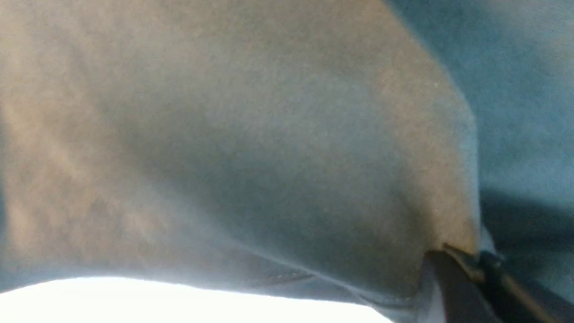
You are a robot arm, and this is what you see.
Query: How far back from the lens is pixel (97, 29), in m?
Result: Looks like 0.130 m.
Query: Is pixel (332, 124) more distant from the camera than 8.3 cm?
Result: yes
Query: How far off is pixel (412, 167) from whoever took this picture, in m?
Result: The depth is 0.121 m.
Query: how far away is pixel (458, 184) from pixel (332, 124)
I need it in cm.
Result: It's about 3.8 cm.
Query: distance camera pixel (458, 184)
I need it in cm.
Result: Pixel (458, 184) sits about 11.7 cm away.
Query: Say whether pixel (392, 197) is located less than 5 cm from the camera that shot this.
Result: no
